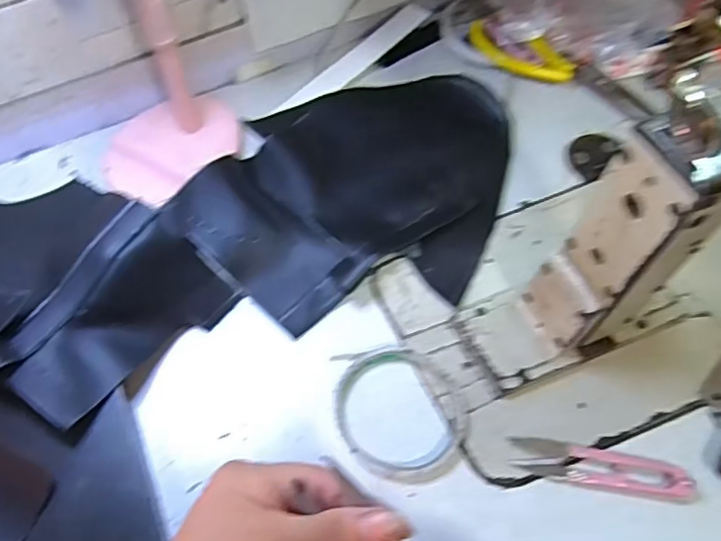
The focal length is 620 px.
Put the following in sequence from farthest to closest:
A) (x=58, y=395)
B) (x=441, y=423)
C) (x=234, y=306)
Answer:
1. (x=234, y=306)
2. (x=441, y=423)
3. (x=58, y=395)

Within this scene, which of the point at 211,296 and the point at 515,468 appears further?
the point at 211,296

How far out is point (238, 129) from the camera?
20.88 inches

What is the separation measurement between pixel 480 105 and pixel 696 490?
326 millimetres

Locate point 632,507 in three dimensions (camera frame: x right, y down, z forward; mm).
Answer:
(160, 144, 397)

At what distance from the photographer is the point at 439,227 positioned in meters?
0.50

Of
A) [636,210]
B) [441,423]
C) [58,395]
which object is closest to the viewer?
[636,210]

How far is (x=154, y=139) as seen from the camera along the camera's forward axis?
50.8 cm

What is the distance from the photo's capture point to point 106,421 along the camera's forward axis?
0.38 meters

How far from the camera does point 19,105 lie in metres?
0.51

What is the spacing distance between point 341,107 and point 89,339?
0.991 feet

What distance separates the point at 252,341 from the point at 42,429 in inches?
6.13

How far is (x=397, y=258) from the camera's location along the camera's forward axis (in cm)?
48.2

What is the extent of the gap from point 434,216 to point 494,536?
0.23m

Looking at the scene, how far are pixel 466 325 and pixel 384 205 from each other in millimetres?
122

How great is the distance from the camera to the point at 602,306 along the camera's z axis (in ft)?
1.28

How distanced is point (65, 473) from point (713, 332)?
1.448 ft

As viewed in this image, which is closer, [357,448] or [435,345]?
[357,448]

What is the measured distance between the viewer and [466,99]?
1.829ft

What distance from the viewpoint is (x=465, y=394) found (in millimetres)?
425

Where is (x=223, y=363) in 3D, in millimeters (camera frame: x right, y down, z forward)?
(-101, 68, 438)

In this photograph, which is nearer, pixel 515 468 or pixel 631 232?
pixel 631 232

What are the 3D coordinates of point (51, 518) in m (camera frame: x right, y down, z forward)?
(-0.190, 0.152, 0.347)
